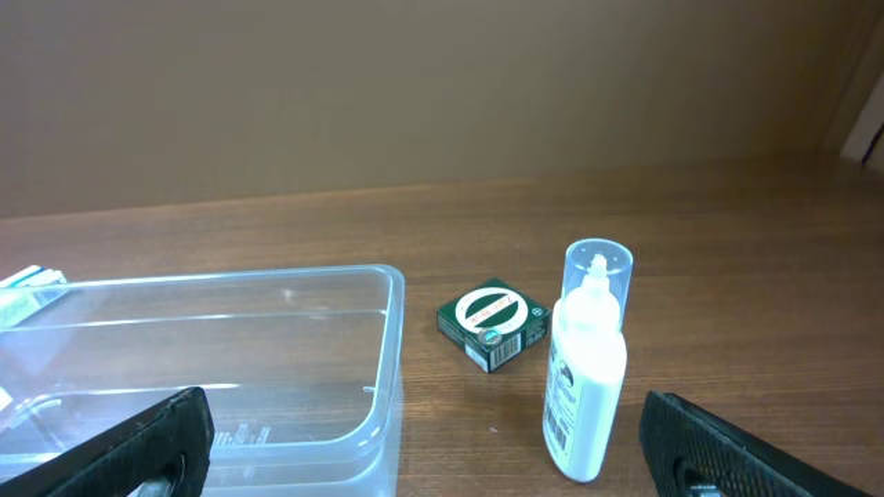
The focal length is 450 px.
forward fingertip travel left to the white bottle:
103 mm
lateral gap from the fingertips to the container near 278,337:
138 mm to the left
Euclidean distance to the green box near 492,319 from fingertips:
250 mm
the white bottle lateral displacement relative to the gripper:
71 mm to the right
end effector advance needed to reach the container near 278,337:
243 mm
